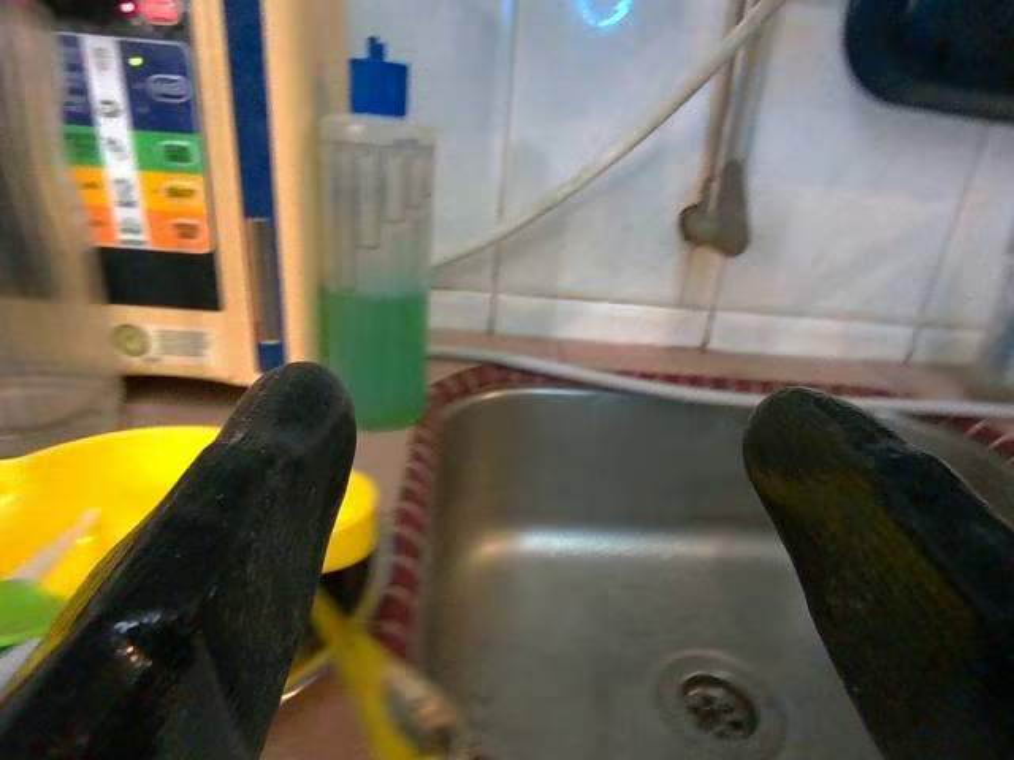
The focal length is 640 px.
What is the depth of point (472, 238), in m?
0.519
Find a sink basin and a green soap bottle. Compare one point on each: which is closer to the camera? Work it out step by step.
Sink basin: at (613, 613), depth ≈ 47.6 cm
Green soap bottle: at (374, 154), depth ≈ 31.4 cm
Compare the depths: 31.4 < 47.6
Closer to the camera: green soap bottle
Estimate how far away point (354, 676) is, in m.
0.168
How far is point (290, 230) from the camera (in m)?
0.333
